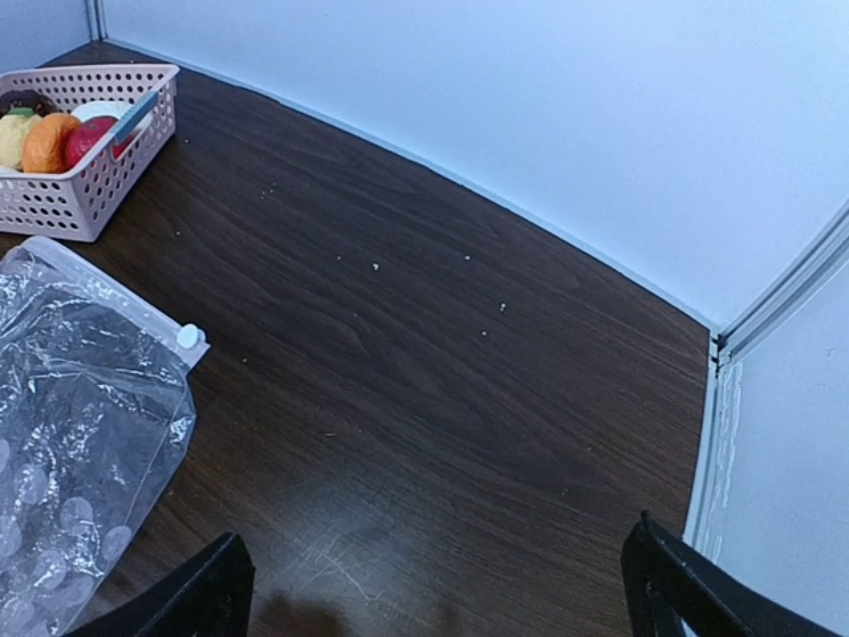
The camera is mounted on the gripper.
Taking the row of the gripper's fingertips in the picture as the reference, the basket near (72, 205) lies above it.
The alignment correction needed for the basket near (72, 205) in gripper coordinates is 29.8cm left and 5.8cm up.
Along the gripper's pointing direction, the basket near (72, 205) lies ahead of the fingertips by 23.0cm.
